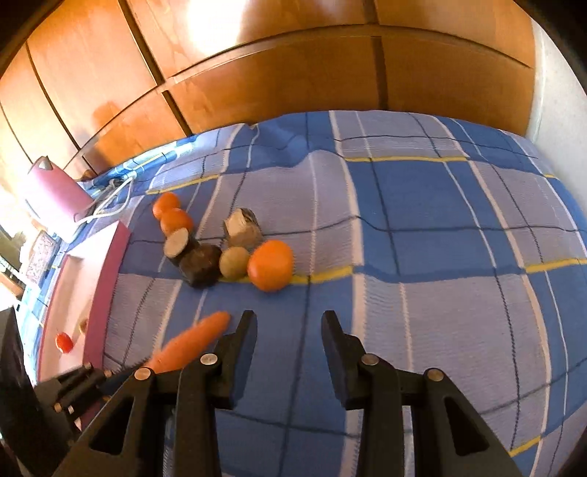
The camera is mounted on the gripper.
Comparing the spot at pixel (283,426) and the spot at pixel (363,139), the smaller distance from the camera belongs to the spot at pixel (283,426).
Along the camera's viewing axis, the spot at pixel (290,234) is 20.7 cm out.
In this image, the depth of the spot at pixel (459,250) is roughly 15.3 cm.
